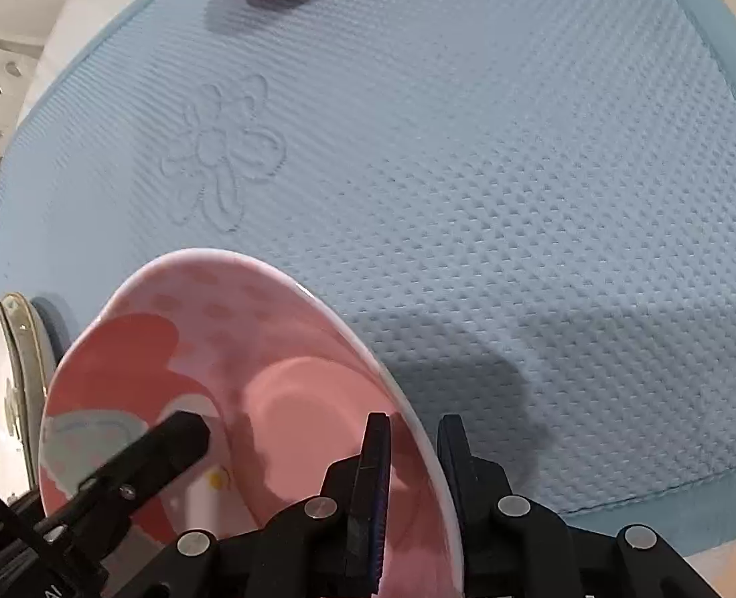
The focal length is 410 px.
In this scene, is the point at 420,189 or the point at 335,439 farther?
the point at 420,189

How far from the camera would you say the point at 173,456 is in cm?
13.1

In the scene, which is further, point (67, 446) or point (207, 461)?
point (207, 461)

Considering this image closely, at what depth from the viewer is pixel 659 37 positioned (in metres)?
0.13

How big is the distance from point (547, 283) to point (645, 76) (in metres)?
0.11

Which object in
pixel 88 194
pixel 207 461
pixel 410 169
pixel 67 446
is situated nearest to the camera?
pixel 67 446

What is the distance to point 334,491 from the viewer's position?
0.09 m

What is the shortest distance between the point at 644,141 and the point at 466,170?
3.12 inches

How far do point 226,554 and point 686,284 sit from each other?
0.564 feet

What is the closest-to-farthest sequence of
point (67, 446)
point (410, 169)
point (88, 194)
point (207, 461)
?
point (67, 446), point (207, 461), point (410, 169), point (88, 194)

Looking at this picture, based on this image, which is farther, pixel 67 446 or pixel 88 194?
pixel 88 194

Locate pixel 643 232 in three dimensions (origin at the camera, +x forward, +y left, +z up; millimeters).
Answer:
(133, -106, 28)

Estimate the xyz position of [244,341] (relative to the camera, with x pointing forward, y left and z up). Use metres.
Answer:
(0.141, 0.044, -0.014)

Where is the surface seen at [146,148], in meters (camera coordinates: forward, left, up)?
(0.240, 0.152, 0.103)

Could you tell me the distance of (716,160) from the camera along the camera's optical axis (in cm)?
12.2

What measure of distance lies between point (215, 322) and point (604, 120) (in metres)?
0.17

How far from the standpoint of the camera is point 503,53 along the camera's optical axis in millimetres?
160

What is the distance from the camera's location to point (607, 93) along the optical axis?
0.464 ft

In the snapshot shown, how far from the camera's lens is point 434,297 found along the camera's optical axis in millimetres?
161

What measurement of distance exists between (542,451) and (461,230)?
0.305 ft

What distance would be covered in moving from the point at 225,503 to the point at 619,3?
11.82 inches

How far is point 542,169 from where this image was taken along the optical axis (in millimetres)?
150

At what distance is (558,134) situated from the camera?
149 mm
